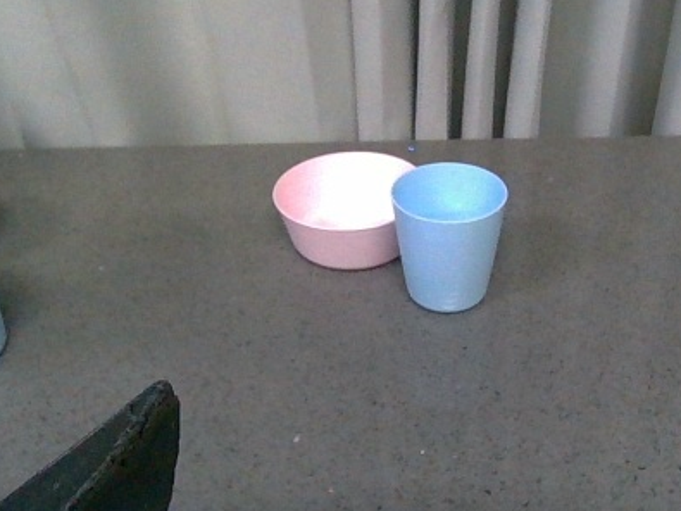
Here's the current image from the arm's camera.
Query: Depth check: which is nearer the camera, the spot at (9, 132) or the spot at (661, 26)?
Result: The spot at (661, 26)
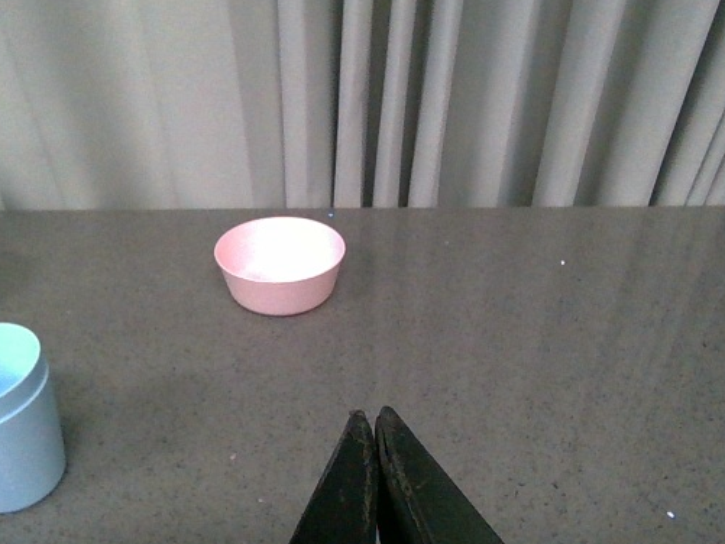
Query: Depth check: which is nearer the camera, the spot at (307, 431) or the spot at (9, 116)?
Result: The spot at (307, 431)
